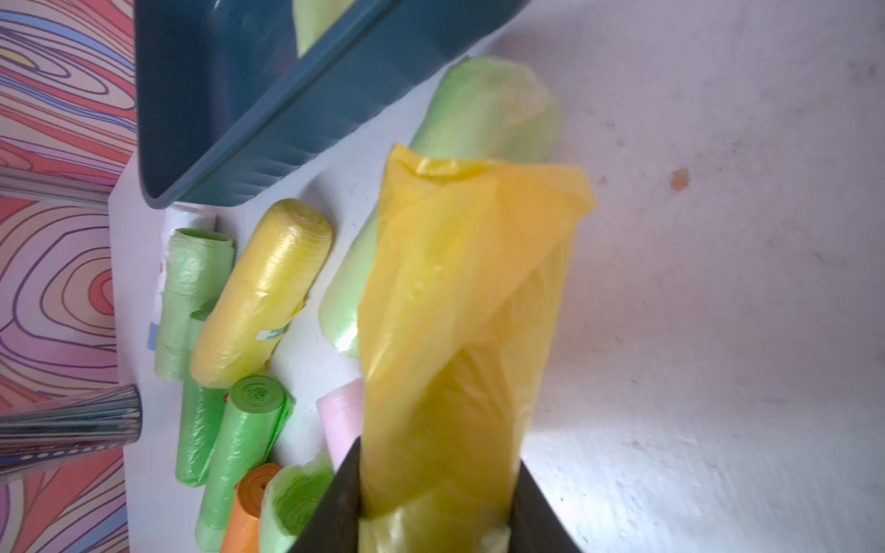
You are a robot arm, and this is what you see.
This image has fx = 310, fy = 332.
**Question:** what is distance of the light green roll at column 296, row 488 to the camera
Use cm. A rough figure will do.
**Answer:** 20 centimeters

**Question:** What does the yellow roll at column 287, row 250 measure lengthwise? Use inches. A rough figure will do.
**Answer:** 6 inches

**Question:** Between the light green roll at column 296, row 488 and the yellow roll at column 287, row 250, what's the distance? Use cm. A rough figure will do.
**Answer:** 15 centimeters

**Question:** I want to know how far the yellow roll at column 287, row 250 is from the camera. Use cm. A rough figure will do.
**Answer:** 21 centimeters

